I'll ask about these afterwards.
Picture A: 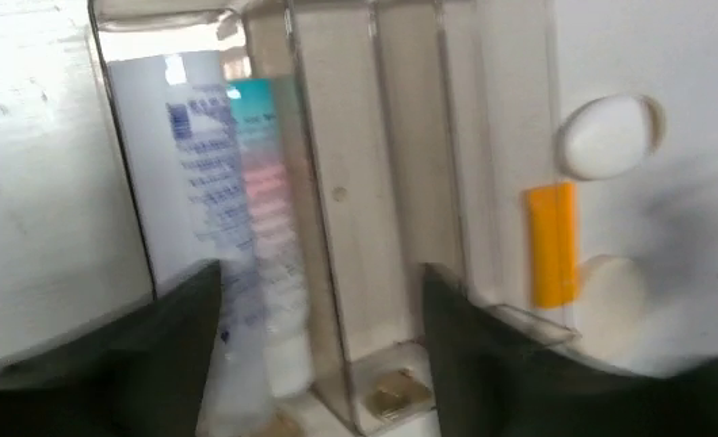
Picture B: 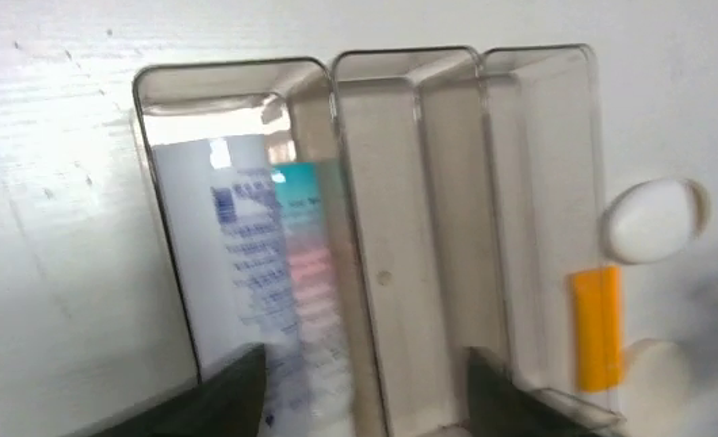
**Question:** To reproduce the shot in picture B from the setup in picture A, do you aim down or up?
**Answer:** Up.

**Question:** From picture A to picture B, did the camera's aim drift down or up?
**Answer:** Up.

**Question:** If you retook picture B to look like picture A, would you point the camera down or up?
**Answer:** Down.

